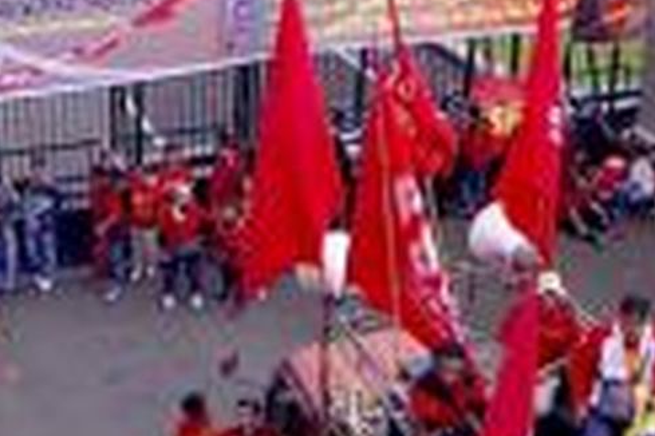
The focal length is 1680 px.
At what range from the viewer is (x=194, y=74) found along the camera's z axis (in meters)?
20.5

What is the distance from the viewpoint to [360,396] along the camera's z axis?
12607 mm

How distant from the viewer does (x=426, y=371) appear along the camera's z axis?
38.7 feet

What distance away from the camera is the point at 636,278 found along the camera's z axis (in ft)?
66.0

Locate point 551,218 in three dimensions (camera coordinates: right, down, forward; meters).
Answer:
(1.76, 0.00, 13.33)

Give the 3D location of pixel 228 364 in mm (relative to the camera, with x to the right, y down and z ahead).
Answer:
(-833, 1227, 14135)

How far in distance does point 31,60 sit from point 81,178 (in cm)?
298

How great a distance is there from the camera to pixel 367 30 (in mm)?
20074

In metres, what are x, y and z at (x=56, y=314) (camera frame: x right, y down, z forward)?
(-3.07, 1.10, 18.99)

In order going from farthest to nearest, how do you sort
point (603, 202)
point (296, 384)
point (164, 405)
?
point (603, 202) > point (164, 405) > point (296, 384)

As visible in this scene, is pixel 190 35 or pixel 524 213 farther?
pixel 190 35

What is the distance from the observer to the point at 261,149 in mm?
12665

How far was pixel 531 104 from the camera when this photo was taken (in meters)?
12.7

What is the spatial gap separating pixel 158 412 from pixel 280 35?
585 cm

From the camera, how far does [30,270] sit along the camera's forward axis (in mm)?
19536

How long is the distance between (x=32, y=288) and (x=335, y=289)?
7.29 m

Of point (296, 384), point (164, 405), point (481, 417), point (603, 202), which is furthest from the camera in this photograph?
point (603, 202)

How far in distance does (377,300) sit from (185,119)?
38.1 feet

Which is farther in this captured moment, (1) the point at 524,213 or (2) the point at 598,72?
(2) the point at 598,72

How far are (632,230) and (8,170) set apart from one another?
26.4ft

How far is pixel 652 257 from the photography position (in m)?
20.6

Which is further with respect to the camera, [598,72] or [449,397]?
[598,72]

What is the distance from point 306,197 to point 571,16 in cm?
988
